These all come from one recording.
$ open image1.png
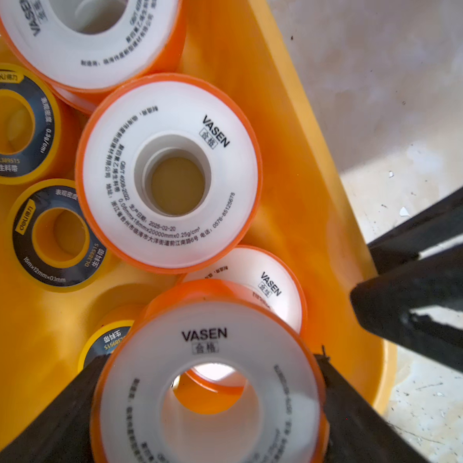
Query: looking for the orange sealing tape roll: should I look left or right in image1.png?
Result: Left.
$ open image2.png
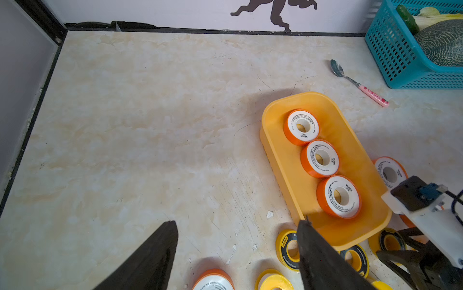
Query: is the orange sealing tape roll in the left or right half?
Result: Right.
